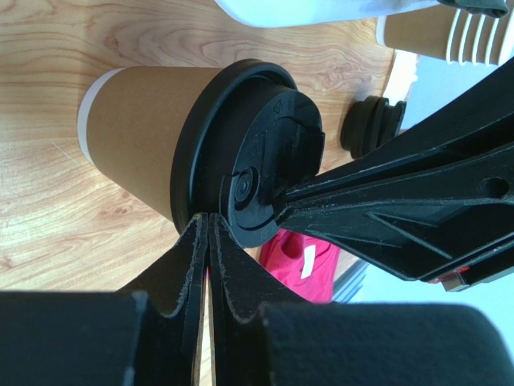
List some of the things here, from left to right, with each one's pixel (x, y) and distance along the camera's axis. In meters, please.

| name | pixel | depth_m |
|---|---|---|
| brown paper cup | [131, 120] | 0.173 |
| black plastic lid | [249, 136] | 0.149 |
| brown paper cup | [426, 32] | 0.464 |

